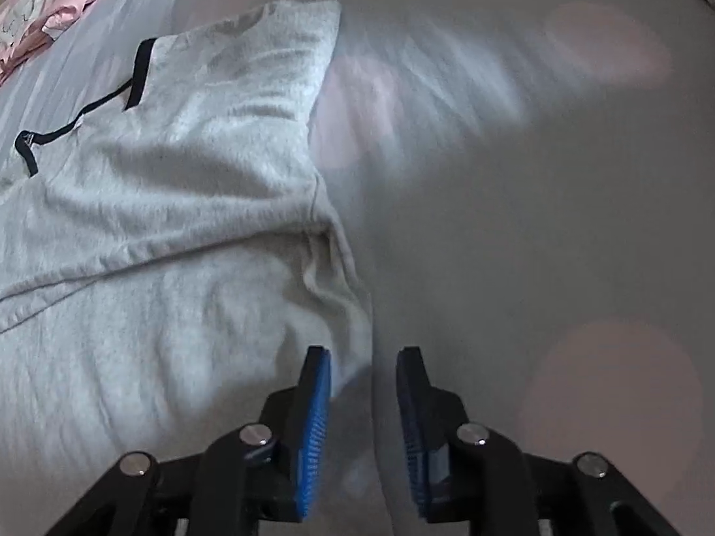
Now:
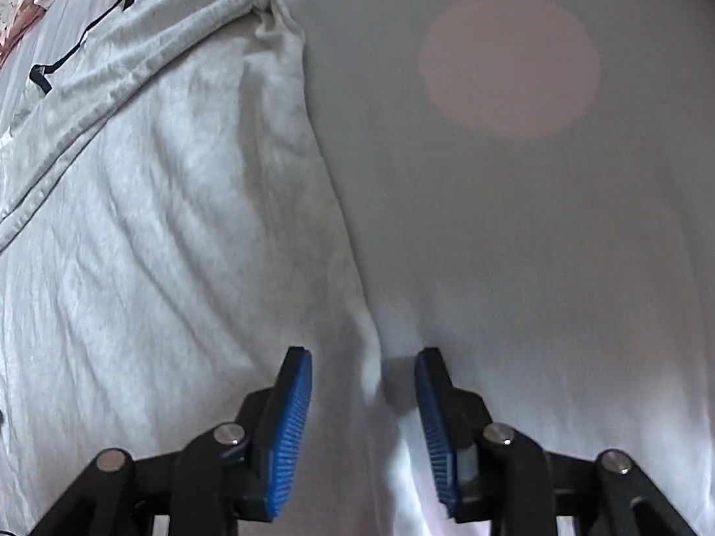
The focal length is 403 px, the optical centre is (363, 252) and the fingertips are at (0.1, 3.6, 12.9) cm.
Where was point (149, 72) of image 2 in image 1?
[149, 256]
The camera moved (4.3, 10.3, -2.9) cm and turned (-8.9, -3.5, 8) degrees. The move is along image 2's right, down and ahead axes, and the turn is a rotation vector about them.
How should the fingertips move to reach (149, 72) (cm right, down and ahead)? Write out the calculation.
Same point in image 1: (149, 256)
Lens distortion: too large to triangulate
Depth ≈ 21.4 cm
Right of the camera ≈ -13.9 cm
Down from the camera ≈ -11.6 cm
From the fingertips = (right, down, depth) - fingertips = (-13.9, -11.6, 21.4) - (0.1, 3.6, 12.9) = (-14.0, -15.2, 8.5) cm
Between the fingers? no
